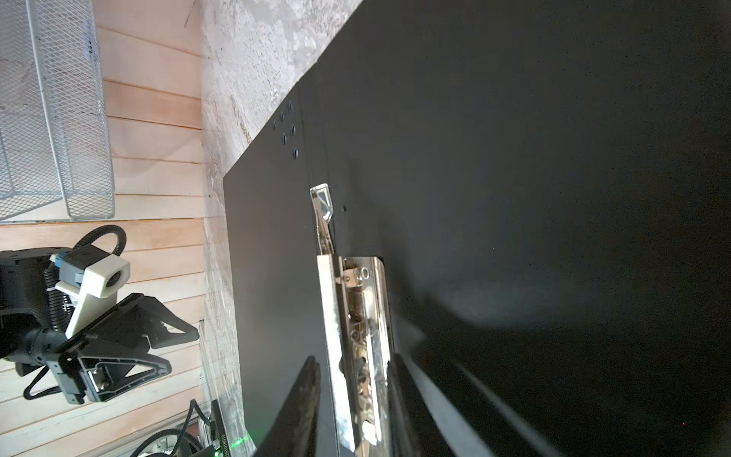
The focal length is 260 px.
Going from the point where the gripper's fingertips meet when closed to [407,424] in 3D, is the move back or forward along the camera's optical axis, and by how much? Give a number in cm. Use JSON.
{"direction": "back", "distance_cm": 3.1}

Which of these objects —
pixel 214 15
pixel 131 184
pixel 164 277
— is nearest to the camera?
pixel 214 15

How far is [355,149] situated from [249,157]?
16.3cm

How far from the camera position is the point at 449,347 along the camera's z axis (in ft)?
0.29

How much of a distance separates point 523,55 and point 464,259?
5.4 cm

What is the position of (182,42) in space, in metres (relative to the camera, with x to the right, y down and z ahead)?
(-0.305, -0.314, 0.472)

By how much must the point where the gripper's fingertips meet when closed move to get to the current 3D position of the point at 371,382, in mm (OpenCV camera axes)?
(10, 8, 7)

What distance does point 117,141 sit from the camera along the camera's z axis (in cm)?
46.9

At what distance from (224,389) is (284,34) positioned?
498mm

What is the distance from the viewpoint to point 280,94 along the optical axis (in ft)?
0.62

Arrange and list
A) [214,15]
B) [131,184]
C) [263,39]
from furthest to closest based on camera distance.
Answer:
1. [131,184]
2. [214,15]
3. [263,39]

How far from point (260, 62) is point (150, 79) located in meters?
0.40

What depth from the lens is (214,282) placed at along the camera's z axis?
45.5cm

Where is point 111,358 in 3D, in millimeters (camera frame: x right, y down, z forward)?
(-239, 127, 258)

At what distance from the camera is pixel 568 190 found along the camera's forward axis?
6.0 cm

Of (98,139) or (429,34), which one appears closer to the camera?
(429,34)

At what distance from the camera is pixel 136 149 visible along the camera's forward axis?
48.8 cm

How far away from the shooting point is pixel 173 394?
2.339 feet

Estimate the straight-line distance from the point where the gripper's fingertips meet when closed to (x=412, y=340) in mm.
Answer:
28

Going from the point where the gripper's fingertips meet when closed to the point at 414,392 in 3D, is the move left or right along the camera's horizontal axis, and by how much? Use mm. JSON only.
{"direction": "right", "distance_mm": 20}

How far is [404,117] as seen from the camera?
0.318ft

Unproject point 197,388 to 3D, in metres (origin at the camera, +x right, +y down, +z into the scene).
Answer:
(-0.441, 0.451, 0.747)

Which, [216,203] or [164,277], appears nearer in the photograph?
[216,203]

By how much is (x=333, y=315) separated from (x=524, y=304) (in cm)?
6.1

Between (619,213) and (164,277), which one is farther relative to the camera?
(164,277)

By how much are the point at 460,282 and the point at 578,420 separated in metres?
0.04

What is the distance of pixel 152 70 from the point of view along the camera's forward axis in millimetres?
462
